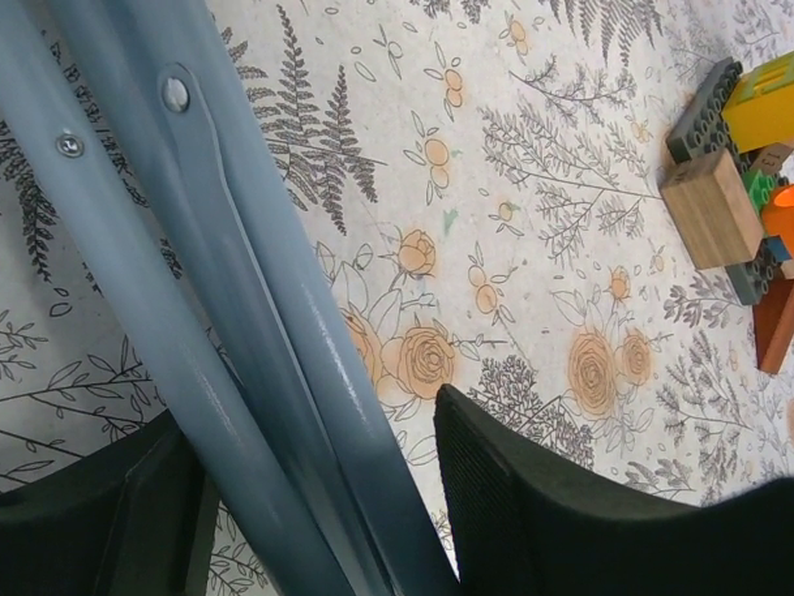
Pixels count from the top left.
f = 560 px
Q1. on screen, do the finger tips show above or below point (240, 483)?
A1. Above.

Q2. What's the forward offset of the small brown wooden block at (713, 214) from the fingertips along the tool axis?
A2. Around 0.165 m.

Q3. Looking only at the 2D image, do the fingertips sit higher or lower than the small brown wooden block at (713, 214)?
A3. Lower.

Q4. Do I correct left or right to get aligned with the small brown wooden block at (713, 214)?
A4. Right.

